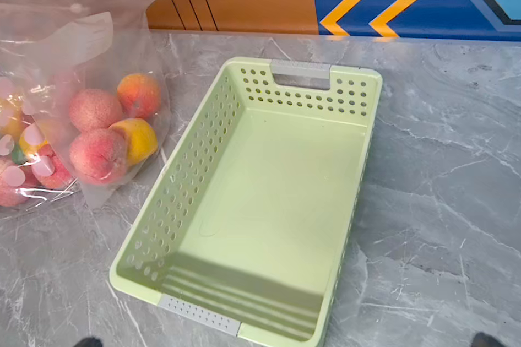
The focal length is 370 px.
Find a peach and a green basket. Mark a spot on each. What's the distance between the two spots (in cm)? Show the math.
Peach: at (138, 88), depth ≈ 51.9 cm
Green basket: at (233, 247), depth ≈ 43.2 cm
Difference across the image ≈ 23.4 cm
Depth difference = 51.9 - 43.2 = 8.7 cm
Distance = √(difference across the image² + depth difference²) = √(23.4² + 8.7²) = 25.0 cm
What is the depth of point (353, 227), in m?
0.421
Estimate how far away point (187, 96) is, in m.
0.600
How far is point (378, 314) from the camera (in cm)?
36.6
